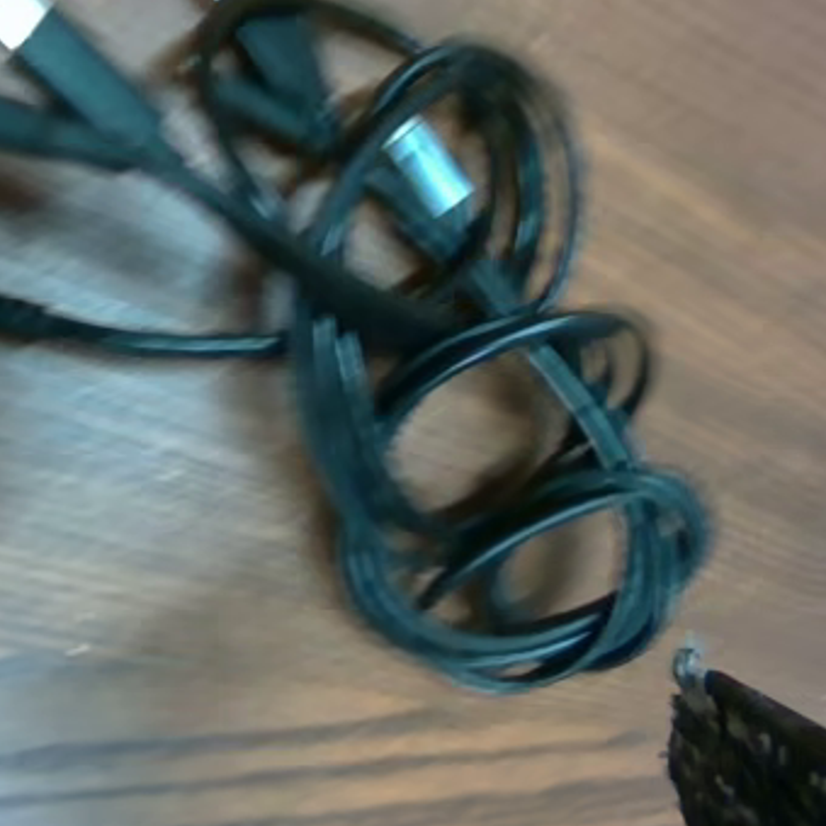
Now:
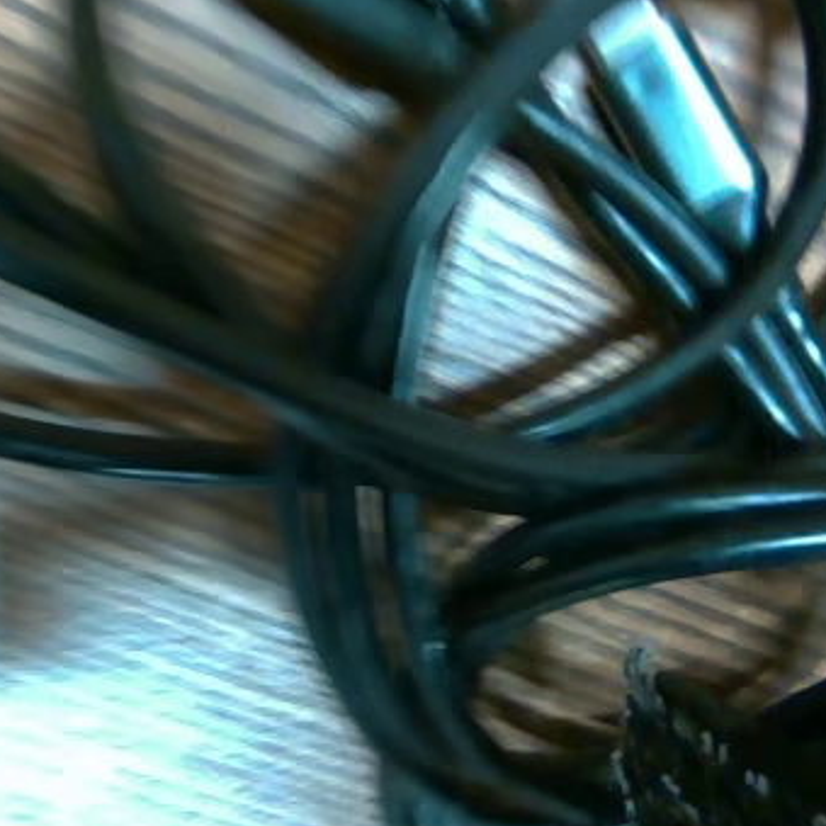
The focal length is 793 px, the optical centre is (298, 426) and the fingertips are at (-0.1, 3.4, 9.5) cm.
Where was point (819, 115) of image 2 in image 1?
[491, 167]
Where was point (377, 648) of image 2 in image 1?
[350, 424]
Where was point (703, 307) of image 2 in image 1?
[448, 266]
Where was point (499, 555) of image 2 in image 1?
[396, 375]
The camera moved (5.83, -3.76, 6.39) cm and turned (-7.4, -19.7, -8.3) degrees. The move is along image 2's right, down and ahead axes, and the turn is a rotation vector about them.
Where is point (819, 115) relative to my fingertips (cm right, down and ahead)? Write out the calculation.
In image 1: (491, 167)
Lens distortion: small
Without the rotation = (491, 167) rotated by (7.4, 19.7, 8.3) degrees = (899, 50)
Disparity in x = 899 - 819 = 80 px
Pixels from centre = 899 - 298 = 601 px
Depth = (focal length · move right - pixels from centre · move ahead) / disparity = (793 · 5.83 - 601 · 6.39) / 80 = (4623.19 - 3840.39) / 80 = 782.8 / 80 = 9.8 cm
Right of the camera = (x - centre x) · depth / focal length = (819 - 298) · 9.8 / 793 = 6.4 cm
Down from the camera = (y - centre y) · depth / focal length = (115 - 426) · 9.8 / 793 = -3.8 cm
Offset = (right, down, depth) - fingertips = (6.4, -3.8, 9.8) - (-0.1, 3.4, 9.5) = (6.5, -7.2, 0.3) cm
Would the fingertips close on that exact spot? no
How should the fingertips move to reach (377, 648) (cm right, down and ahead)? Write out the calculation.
In image 1: (350, 424)
Lens distortion: small
Without the rotation = (350, 424) rotated by (7.4, 19.7, 8.3) degrees = (651, 345)
Disparity in y = 345 - 648 = -303 px
Pixels from centre = 345 - 426 = -81 px
Depth = (focal length · move down - pixels from centre · move ahead) / disparity = (793 · (-3.76) - (-81) · 6.39) / (-303) = (-2981.68 - (-517.59)) / (-303) = -2464.09 / (-303) = 8.1 cm
Right of the camera = (x - centre x) · depth / focal length = (377 - 298) · 8.1 / 793 = 0.8 cm
Down from the camera = (y - centre y) · depth / focal length = (648 - 426) · 8.1 / 793 = 2.3 cm
Offset = (right, down, depth) - fingertips = (0.8, 2.3, 8.1) - (-0.1, 3.4, 9.5) = (0.9, -1.1, -1.4) cm
Would the fingertips close on that exact spot? maybe
